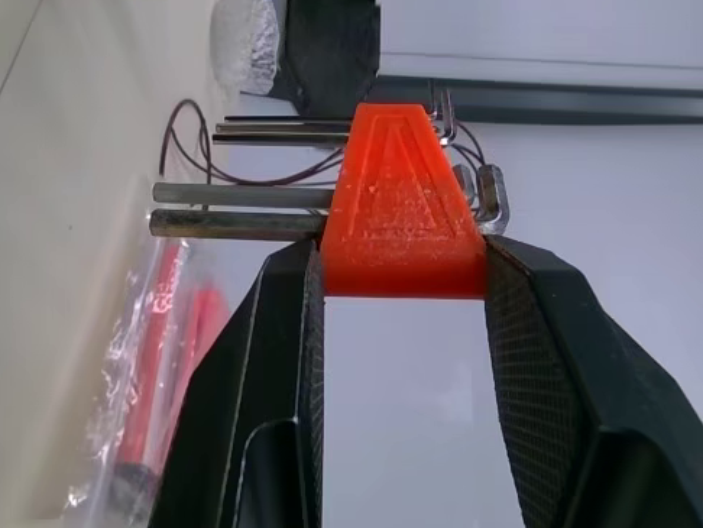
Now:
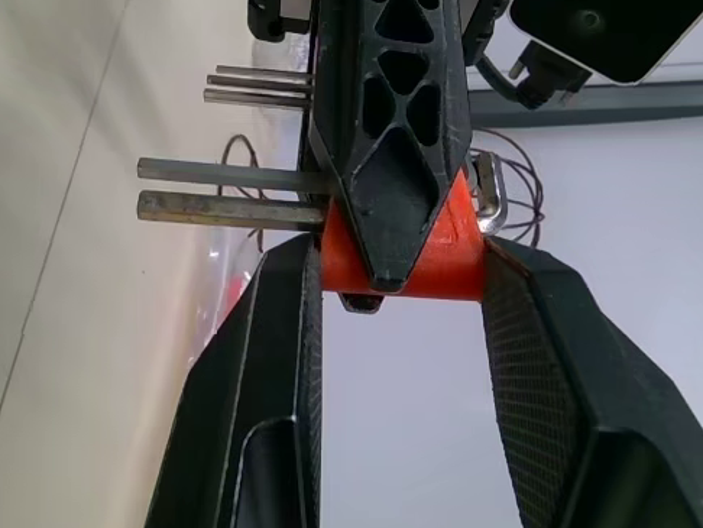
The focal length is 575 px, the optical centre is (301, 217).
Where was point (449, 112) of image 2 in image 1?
moved
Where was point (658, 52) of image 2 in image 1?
moved
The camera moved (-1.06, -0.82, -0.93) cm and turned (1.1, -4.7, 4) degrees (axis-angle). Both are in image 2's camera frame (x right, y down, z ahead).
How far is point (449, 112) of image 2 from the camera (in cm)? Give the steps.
Match in image 1: it moved, so can't triangulate
Depth ≈ 9.9 cm
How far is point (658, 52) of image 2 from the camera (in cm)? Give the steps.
Match in image 1: it moved, so can't triangulate
Depth ≈ 14.2 cm
